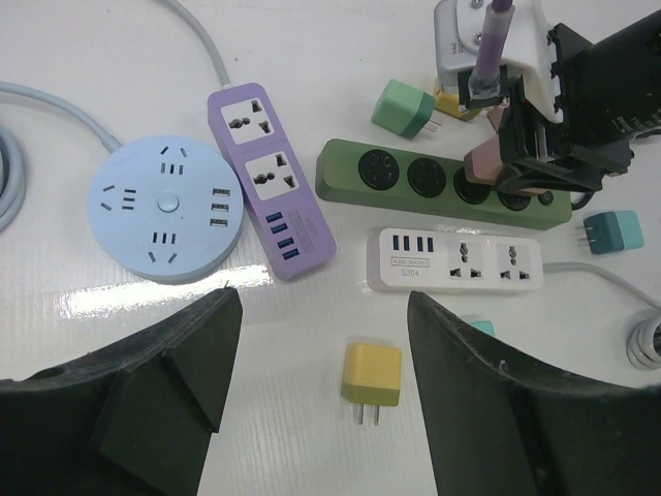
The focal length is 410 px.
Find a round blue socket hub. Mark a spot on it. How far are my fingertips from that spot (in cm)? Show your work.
Where the fingertips would meet: at (322, 296), depth ≈ 15.0 cm
Round blue socket hub: at (166, 196), depth ≈ 29.3 cm
Forward = object depth − fingertip depth = 29.3 − 15.0 = 14.3 cm
Right of the fingertips ≈ -11.8 cm
Down from the fingertips ≈ -5.6 cm
Distance = √(forward² + right² + down²) = √(14.3² + (-11.8)² + (-5.6)²) = 19.4 cm
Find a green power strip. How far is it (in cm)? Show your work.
Pixel: (356, 173)
Opposite edges: (440, 215), (448, 159)
Size in the image = √((448 − 440)² + (215 − 159)²) = 57 px
Physical size ≈ 5.0 cm
Depth = focal length × physical size / size in the image = 410 × 5.0 / 57 = 36.0 cm
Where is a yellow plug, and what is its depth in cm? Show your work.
Pixel: (373, 366)
Opposite edges: (343, 383), (400, 386)
Size in the image = √((400 − 343)² + (386 − 383)²) = 57 px
Physical size ≈ 4.4 cm
Depth = focal length × physical size / size in the image = 410 × 4.4 / 57 = 31.6 cm
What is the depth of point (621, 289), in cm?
42.0
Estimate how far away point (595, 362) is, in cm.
39.3
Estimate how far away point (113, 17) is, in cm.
34.0
